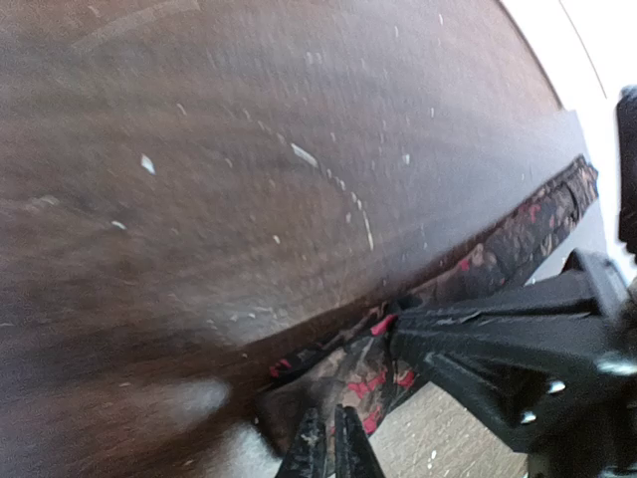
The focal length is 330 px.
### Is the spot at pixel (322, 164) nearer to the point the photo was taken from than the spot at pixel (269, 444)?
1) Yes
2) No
2

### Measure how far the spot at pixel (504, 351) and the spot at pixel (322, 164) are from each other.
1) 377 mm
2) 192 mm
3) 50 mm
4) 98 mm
4

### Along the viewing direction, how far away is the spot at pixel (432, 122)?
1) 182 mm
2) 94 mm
1

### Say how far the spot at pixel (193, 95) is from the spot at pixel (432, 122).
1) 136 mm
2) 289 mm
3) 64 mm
1

